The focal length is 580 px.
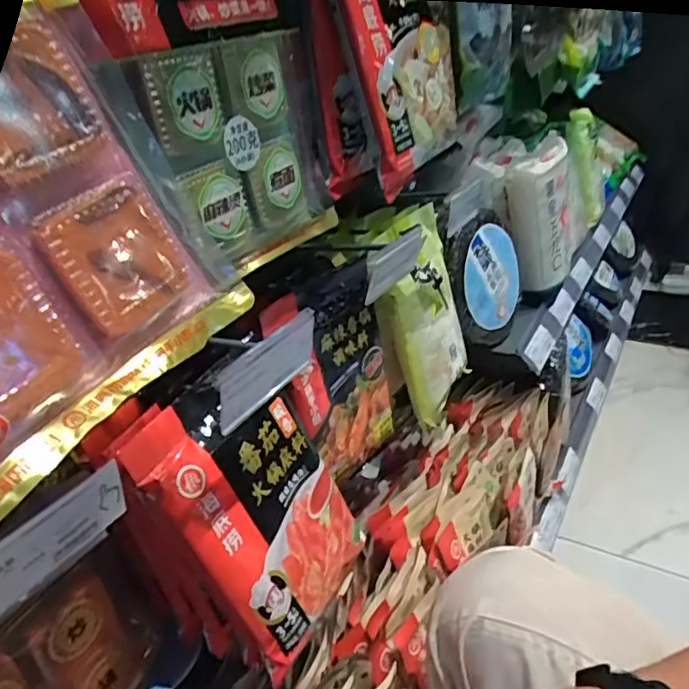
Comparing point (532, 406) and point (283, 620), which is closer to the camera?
point (283, 620)

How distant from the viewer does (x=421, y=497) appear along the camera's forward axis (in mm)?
771

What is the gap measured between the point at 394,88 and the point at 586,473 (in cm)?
111.4

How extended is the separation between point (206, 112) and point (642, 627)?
1.423 feet

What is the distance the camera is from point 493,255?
34.36 inches

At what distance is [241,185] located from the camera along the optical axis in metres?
0.413

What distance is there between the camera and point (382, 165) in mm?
497

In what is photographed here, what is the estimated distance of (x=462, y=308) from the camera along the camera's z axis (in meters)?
0.833

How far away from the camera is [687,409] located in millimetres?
1492

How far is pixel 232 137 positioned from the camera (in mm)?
402

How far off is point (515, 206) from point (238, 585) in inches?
28.35

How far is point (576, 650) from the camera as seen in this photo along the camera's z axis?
355 millimetres

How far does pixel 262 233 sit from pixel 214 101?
0.102m

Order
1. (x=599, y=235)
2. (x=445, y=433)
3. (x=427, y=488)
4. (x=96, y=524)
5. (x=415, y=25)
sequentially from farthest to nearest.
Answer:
1. (x=599, y=235)
2. (x=445, y=433)
3. (x=427, y=488)
4. (x=415, y=25)
5. (x=96, y=524)

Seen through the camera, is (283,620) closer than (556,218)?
Yes

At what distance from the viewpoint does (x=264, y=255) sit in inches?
17.98

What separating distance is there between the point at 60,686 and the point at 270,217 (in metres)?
0.365

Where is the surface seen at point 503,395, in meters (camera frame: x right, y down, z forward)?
(0.256, 0.082, 0.937)

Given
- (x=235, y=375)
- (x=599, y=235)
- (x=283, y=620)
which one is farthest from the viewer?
(x=599, y=235)

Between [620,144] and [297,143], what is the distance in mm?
1695

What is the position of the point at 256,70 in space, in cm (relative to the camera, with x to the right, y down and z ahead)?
(-6.1, -19.1, 40.7)

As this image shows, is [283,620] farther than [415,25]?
No

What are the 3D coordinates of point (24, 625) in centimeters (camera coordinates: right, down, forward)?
(-20.7, 18.2, 37.8)
